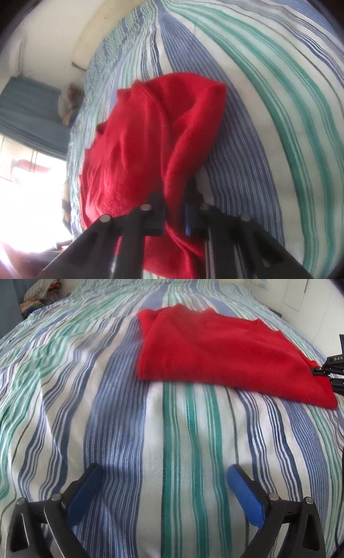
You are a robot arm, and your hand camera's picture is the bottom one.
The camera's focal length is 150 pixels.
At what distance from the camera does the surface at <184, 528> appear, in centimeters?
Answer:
7.3 centimeters
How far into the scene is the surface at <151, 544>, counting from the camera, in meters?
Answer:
0.065 meters
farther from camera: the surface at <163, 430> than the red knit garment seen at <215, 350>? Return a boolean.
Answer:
False
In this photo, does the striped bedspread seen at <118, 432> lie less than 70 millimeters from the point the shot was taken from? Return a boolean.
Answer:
False
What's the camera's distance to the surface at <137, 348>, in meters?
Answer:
0.175 meters
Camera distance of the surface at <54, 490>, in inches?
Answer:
2.8 inches
